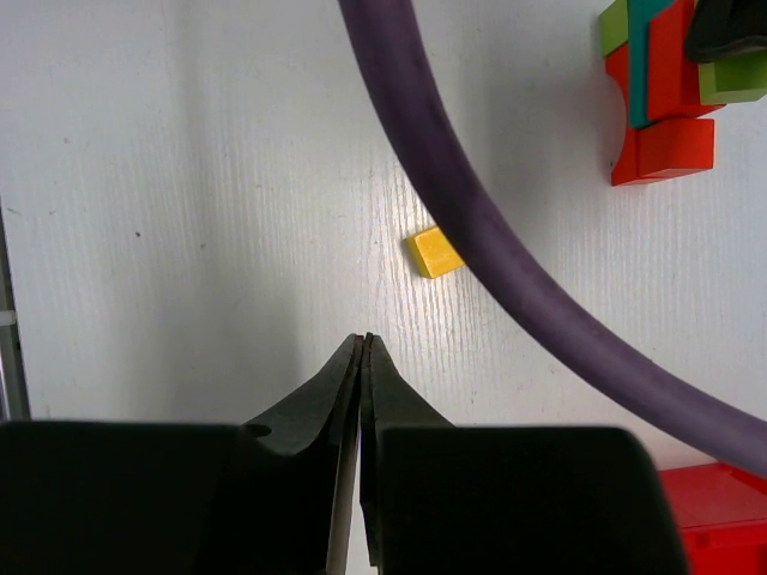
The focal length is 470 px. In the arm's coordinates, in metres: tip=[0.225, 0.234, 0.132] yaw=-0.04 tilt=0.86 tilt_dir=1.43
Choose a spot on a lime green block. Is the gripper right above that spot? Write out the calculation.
Lime green block: at (614, 20)
Going straight down, the gripper lands at: (346, 315)
Offset right in the image ≈ 0.145 m
Offset up in the image ≈ 0.168 m
Image right, in the arm's axes = (cos(yaw), sin(yaw)) = (cos(-0.04), sin(-0.04)) = (0.999, -0.040)
Image up, in the arm's axes = (-sin(yaw), cos(yaw)) = (0.040, 0.999)
Move = offset right × image right + offset up × image up = 0.145 × (0.999, -0.040) + 0.168 × (0.040, 0.999) = (0.152, 0.162) m
Target = tip + move = (0.225, 0.234) + (0.152, 0.162) = (0.377, 0.396) m
Length of the move = √(0.152² + 0.162²) = 0.222 m
Lined up (within 0.02 m)? 0.222 ≥ 0.02, so no
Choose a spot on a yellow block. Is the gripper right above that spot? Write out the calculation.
Yellow block: at (435, 256)
Going straight down, the gripper lands at: (346, 315)
Offset right in the image ≈ 0.045 m
Offset up in the image ≈ 0.034 m
Image right, in the arm's axes = (cos(yaw), sin(yaw)) = (cos(-0.04), sin(-0.04)) = (0.999, -0.040)
Image up, in the arm's axes = (-sin(yaw), cos(yaw)) = (0.040, 0.999)
Move = offset right × image right + offset up × image up = 0.045 × (0.999, -0.040) + 0.034 × (0.040, 0.999) = (0.046, 0.032) m
Target = tip + move = (0.225, 0.234) + (0.046, 0.032) = (0.271, 0.266) m
Length of the move = √(0.046² + 0.032²) = 0.056 m
Lined up (within 0.02 m)? 0.056 ≥ 0.02, so no
